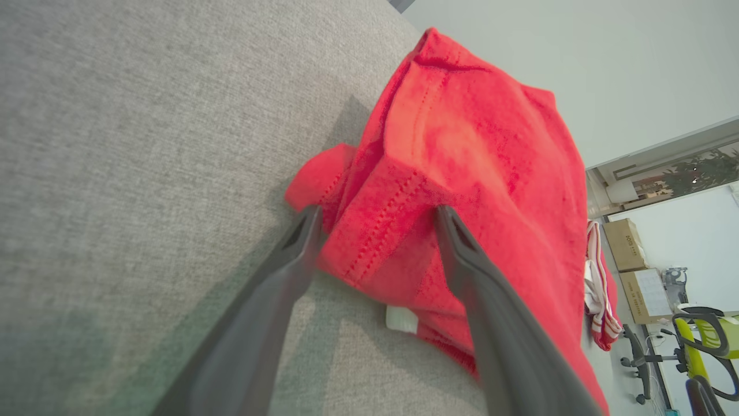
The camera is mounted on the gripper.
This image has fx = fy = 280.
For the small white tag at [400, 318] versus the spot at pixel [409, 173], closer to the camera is the spot at pixel [409, 173].
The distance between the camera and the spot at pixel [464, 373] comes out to 6.5 in.
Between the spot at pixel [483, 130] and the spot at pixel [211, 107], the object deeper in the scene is the spot at pixel [483, 130].
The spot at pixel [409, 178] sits 4.2 in from the camera.
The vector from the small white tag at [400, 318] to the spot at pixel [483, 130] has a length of 3.9 in.
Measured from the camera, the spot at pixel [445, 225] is 3.8 in away.
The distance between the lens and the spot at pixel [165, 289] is 3.2 in.
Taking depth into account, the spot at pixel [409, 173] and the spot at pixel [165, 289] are 3.4 in apart.
